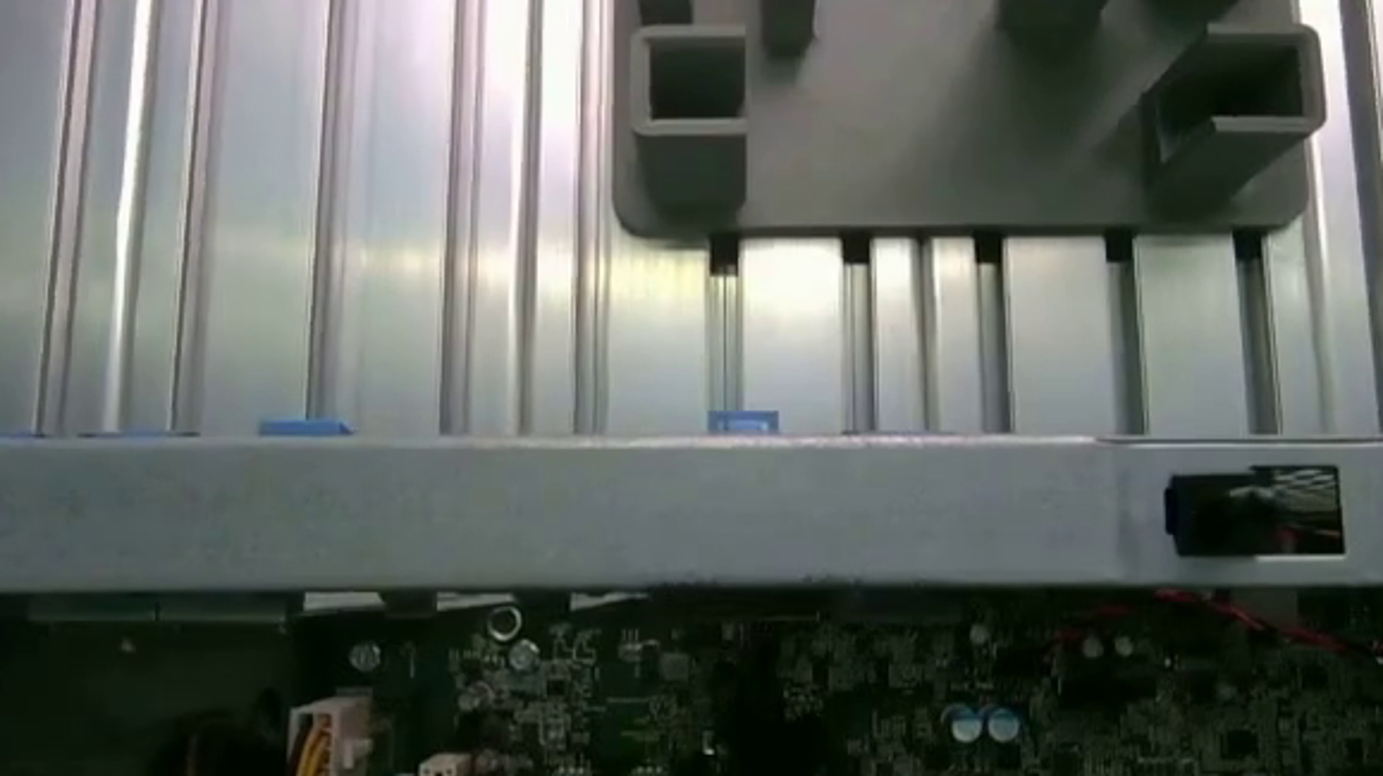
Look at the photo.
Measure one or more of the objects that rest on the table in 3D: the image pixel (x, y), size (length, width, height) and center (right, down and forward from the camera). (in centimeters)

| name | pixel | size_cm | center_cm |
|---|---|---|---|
| gray plastic fixture | [686, 82] | [3.5, 3.0, 4.3] | [0.0, -7.2, 26.9] |
| gray plastic fixture | [1236, 101] | [3.5, 3.3, 4.7] | [14.9, -7.4, 26.5] |

